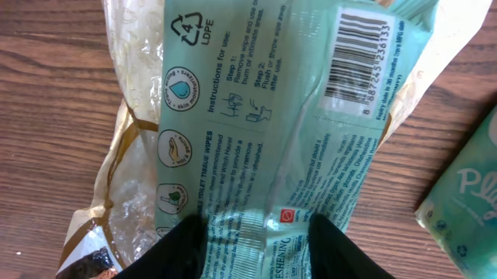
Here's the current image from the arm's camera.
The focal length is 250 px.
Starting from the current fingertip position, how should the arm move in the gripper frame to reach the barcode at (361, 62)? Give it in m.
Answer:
I'd say 0.034 m right, 0.060 m up and 0.007 m forward.
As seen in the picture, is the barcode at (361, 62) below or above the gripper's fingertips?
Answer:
The barcode at (361, 62) appears above the gripper's fingertips in the picture.
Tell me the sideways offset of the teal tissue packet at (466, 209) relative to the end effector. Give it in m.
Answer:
I'd say 0.092 m right.
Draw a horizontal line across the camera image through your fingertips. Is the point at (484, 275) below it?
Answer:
Yes.
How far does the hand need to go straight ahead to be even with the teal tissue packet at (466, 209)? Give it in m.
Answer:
Close to 0.011 m.
